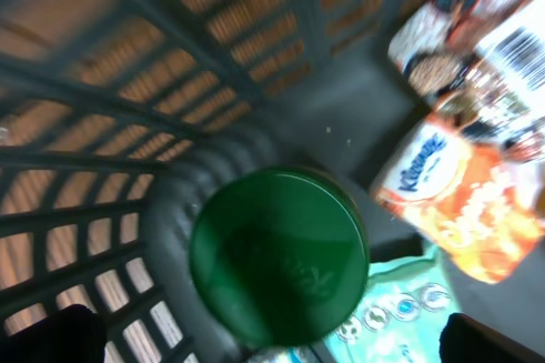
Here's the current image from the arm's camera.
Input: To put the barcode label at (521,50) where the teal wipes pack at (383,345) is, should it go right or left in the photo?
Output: left
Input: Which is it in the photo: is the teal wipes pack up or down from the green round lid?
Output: down
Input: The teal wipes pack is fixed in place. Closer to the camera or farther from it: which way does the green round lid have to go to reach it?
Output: farther
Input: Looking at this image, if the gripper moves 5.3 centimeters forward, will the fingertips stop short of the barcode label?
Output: yes
